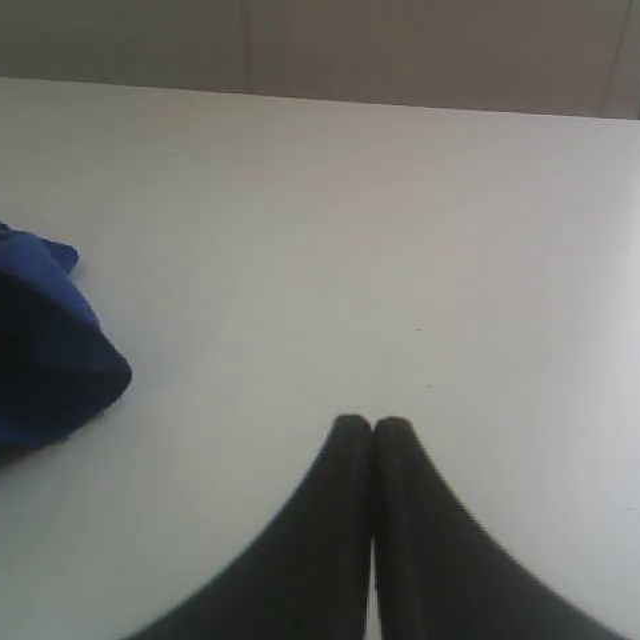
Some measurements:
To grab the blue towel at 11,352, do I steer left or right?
left
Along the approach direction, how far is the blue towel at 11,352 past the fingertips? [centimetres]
19.0
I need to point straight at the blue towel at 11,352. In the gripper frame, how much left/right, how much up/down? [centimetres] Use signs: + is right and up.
[-17.0, -6.7]
